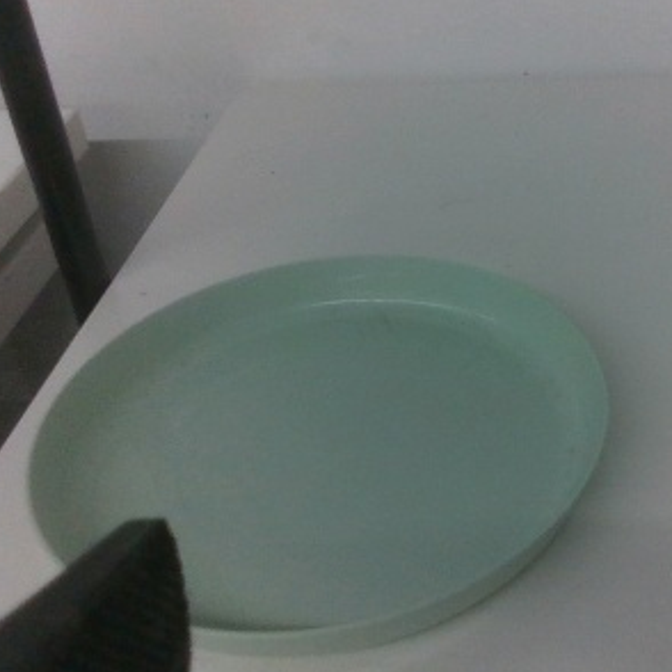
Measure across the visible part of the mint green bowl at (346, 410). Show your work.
Real size ≈ 18.3 cm
Edge pixels: (33, 456), (597, 456)
Size in the image = 597 - 33 = 564 px
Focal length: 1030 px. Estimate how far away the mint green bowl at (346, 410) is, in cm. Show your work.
Distance = focal length * real size / size in the image = 1030 * 18.3 / 564 = 33.4 cm
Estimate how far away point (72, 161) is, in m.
0.422
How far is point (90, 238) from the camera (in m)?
0.435
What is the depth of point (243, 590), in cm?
29.8
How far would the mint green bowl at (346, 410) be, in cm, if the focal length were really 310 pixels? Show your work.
Distance = focal length * real size / size in the image = 310 * 18.3 / 564 = 10.1 cm
